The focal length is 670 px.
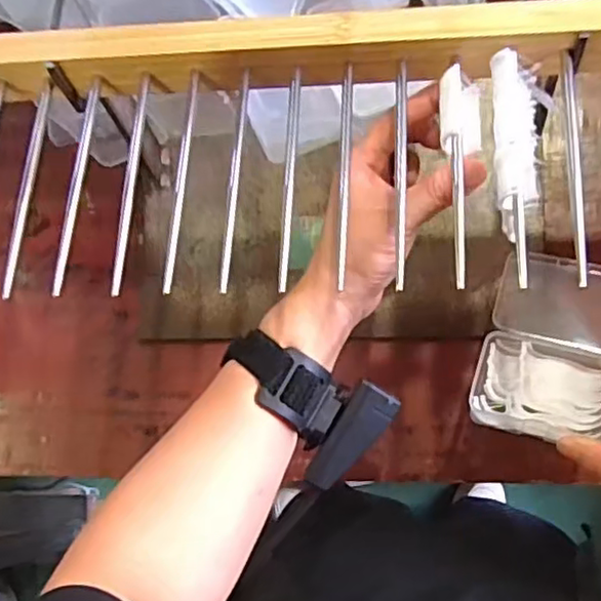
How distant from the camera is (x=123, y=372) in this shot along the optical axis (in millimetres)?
512

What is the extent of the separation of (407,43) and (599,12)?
9.5 centimetres

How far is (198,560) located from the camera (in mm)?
322

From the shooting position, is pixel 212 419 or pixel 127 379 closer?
pixel 212 419

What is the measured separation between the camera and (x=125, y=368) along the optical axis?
51.2 cm

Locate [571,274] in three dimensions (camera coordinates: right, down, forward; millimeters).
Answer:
(181, -16, 437)

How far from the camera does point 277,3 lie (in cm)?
50.7

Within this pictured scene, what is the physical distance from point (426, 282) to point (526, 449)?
0.453 feet

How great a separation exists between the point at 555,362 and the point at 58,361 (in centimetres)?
36.2

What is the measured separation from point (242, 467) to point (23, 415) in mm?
246

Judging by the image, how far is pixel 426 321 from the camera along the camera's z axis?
47.8 cm

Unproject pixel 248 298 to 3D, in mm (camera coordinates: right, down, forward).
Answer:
(-37, 1, 505)

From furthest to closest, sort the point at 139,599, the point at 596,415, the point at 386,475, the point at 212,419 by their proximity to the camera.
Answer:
the point at 386,475, the point at 596,415, the point at 212,419, the point at 139,599

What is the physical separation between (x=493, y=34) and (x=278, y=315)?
18.1 centimetres

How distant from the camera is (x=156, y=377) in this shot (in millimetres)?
509

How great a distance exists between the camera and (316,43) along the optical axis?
36.0 centimetres

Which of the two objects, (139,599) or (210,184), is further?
(210,184)

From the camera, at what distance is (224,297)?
1.664 feet

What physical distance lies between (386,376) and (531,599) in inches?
7.14

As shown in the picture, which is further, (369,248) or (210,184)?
(210,184)

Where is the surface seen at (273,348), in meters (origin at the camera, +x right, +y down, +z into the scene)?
(-0.014, 0.027, 0.360)

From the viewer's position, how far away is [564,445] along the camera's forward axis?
37.7 centimetres

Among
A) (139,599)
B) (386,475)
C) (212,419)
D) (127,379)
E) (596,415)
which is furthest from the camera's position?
(127,379)
